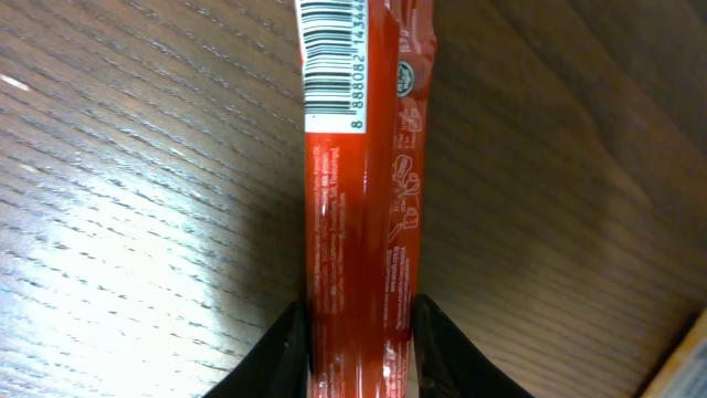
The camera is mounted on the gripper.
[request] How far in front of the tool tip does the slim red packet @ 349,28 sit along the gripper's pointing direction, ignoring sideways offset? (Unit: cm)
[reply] 0.5 centimetres
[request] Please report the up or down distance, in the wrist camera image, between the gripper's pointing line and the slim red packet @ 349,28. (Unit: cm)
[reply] up: 7.2 centimetres
